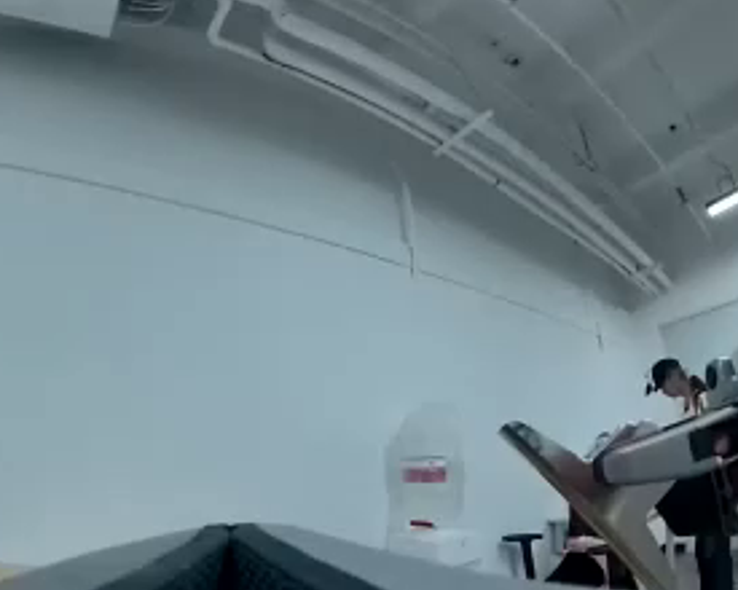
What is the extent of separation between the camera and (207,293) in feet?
4.884

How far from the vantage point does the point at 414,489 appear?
1.644 metres

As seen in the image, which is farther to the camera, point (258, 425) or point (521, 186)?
point (521, 186)

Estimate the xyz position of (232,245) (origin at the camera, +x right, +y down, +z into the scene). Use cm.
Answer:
(-56.5, -21.9, 164.5)

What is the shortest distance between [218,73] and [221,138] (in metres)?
0.510

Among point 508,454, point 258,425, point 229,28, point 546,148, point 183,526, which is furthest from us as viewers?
point 546,148

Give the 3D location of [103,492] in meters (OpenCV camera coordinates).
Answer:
(-0.792, 0.630, 0.983)

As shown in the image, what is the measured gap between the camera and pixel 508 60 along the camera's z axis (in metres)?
3.074

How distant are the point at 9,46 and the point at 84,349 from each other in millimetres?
1616

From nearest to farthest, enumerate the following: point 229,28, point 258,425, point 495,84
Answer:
1. point 258,425
2. point 229,28
3. point 495,84

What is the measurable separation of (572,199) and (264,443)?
270.4cm

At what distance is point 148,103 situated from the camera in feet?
5.425

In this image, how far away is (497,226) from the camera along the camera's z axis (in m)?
3.240

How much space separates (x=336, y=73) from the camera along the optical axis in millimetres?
1858

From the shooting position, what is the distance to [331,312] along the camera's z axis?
6.095ft

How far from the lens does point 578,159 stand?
3.479 meters

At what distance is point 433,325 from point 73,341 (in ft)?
5.849

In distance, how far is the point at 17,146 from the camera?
1.165m

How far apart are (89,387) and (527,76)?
12.238 ft

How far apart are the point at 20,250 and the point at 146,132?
32.20 inches

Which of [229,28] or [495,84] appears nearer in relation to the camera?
[229,28]

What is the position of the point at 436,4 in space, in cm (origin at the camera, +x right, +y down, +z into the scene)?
(54.9, -188.8, 250.1)

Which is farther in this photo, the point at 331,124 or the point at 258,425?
the point at 331,124
